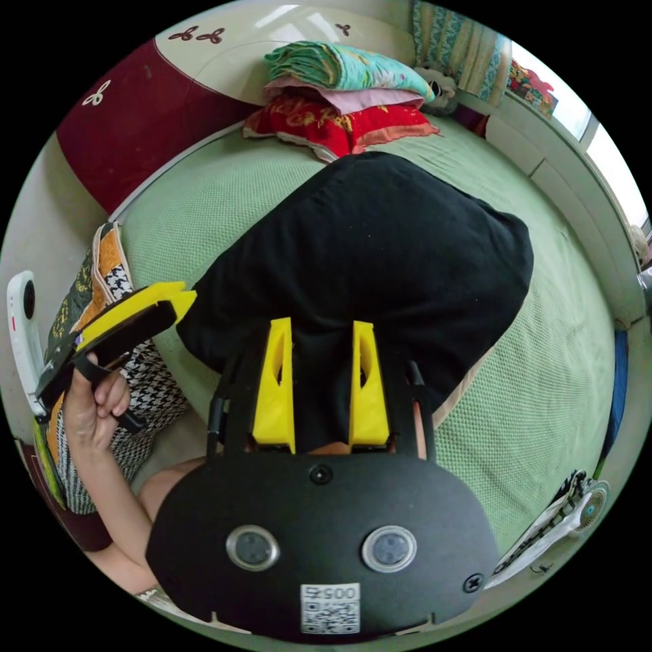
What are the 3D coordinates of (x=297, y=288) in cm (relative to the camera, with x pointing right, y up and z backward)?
(-3.1, 4.5, -20.1)

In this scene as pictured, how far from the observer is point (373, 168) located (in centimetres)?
22.2

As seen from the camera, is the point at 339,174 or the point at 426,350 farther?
the point at 339,174

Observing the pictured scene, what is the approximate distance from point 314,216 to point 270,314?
12.9cm

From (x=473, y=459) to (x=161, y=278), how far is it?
68.6 cm

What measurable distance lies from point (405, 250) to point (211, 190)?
1.644 feet

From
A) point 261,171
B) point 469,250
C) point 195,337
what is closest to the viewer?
point 469,250

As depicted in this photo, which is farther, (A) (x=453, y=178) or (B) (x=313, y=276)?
(A) (x=453, y=178)

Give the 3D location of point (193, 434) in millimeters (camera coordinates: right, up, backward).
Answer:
(-640, -501, -694)

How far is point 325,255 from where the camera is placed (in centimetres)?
19.7

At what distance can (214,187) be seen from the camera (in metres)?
0.361

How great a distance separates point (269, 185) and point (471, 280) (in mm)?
454

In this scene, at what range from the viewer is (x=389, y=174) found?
0.694 ft

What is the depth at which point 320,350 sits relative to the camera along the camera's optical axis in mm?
199

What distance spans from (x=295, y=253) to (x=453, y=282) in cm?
18.0

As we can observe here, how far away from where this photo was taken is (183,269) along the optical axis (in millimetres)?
306

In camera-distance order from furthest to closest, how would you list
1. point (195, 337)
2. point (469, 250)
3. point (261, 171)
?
1. point (261, 171)
2. point (195, 337)
3. point (469, 250)

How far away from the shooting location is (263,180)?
36.6 cm

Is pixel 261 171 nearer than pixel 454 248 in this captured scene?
No

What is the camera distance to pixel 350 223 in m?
0.198

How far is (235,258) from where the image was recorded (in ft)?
0.720

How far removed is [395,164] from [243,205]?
317 mm

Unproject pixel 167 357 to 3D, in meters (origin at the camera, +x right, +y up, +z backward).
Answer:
(-0.308, -0.054, -0.288)
